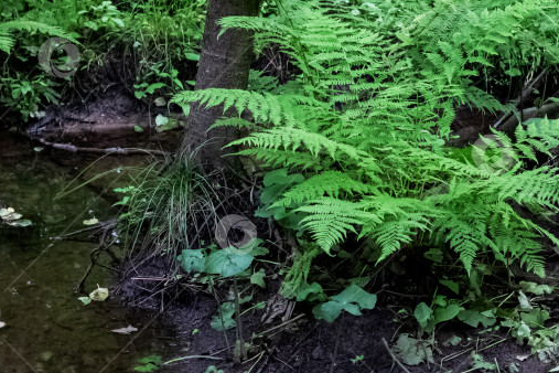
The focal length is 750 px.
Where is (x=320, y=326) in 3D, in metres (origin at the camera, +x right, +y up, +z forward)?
(0.18, -0.61, 3.31)

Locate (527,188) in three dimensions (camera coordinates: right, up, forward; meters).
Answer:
(0.95, -0.01, 2.86)

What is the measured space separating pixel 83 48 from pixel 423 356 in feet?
11.5

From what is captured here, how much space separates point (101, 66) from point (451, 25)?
277 centimetres

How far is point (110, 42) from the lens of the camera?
5.46 metres

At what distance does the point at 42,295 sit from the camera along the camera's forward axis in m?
3.78

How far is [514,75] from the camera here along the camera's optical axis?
4.47 meters

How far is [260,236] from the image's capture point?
12.5 feet

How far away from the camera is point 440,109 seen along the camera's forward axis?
464 centimetres

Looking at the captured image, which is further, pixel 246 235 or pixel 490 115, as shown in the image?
pixel 490 115

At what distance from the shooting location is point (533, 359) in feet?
10.2

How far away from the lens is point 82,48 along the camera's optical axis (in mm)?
5448

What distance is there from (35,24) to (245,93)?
7.64ft

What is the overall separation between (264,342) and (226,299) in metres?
0.41

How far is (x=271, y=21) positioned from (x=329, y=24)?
26 centimetres

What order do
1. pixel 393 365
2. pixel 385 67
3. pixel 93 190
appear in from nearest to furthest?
pixel 393 365 → pixel 385 67 → pixel 93 190

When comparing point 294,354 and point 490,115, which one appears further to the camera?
point 490,115

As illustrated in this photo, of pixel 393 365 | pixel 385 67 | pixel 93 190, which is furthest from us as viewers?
pixel 93 190

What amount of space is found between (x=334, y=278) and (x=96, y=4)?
322cm

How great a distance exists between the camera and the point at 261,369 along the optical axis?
322cm

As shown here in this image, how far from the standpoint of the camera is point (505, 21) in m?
3.40

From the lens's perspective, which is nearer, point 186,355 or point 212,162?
point 186,355

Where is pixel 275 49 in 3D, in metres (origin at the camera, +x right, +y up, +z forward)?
(-0.03, 0.97, 5.25)
